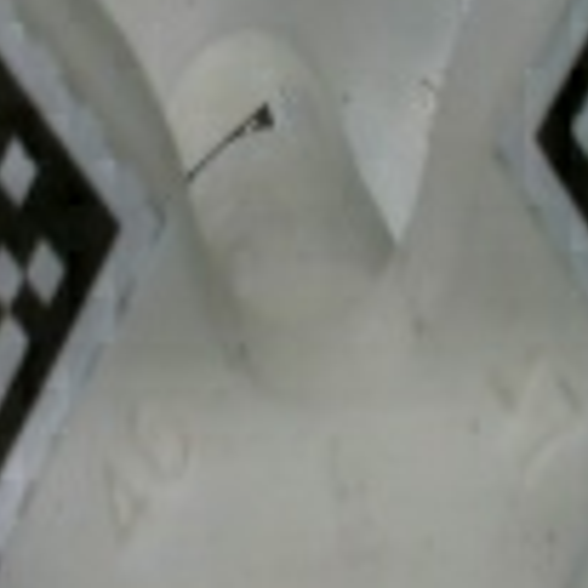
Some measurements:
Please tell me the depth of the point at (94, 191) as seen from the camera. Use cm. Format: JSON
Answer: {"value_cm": 7.7}
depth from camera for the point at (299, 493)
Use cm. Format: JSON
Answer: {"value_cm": 8.5}
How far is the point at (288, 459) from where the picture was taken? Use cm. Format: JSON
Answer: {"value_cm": 8.4}
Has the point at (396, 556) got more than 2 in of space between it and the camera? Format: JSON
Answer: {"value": true}
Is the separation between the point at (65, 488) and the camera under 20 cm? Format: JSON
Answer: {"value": true}
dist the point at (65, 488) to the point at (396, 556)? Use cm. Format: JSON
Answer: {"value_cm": 3.1}
